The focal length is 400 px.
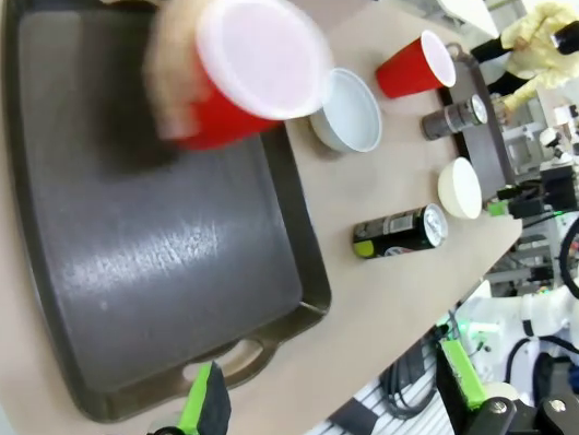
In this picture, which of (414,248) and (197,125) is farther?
(414,248)

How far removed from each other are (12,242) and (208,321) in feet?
0.658

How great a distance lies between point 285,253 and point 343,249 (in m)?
0.103

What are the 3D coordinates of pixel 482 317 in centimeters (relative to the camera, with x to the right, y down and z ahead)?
(57.0, 30.0, 105.7)

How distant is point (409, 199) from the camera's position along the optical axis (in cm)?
65.4

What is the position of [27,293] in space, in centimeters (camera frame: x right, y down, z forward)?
(-21.3, 6.2, 26.9)

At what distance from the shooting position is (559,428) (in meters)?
0.080

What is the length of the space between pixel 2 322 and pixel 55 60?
0.784 ft

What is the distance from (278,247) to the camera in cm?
45.5

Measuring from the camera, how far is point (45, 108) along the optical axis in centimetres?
30.1

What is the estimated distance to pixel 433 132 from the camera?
0.702 m

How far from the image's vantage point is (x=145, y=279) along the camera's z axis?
344mm

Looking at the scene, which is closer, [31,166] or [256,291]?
[31,166]

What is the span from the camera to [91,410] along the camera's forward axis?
26.9cm

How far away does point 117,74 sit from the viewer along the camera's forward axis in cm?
35.5

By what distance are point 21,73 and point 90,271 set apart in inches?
7.55

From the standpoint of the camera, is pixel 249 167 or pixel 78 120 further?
pixel 249 167

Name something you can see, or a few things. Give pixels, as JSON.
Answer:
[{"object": "red cup", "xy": [249, 65]}]
